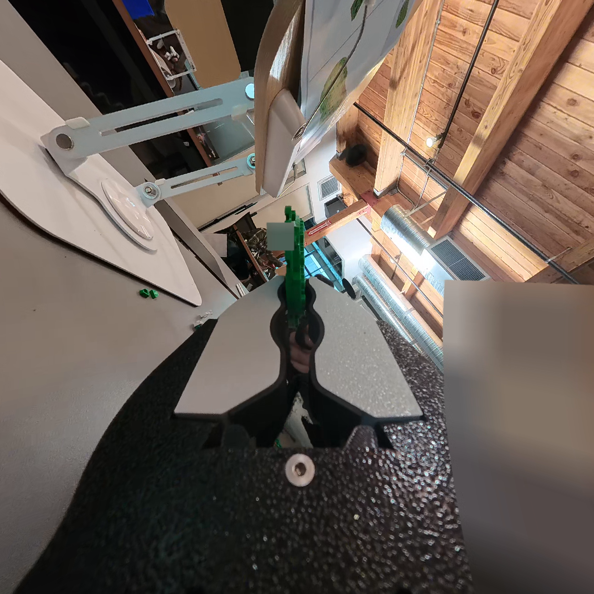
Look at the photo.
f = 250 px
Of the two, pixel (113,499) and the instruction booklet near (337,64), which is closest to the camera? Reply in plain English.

That would be pixel (113,499).

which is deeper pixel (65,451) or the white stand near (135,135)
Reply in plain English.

Farther: the white stand near (135,135)

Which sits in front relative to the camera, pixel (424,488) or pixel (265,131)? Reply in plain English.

Pixel (424,488) is nearer.

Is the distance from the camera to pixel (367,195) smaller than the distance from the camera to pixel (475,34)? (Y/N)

N

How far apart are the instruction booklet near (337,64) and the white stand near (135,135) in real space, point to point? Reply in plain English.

Looks like 14.6 cm.

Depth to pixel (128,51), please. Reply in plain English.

108.2 cm, roughly.

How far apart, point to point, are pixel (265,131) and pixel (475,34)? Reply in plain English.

Roughly 340.3 cm.

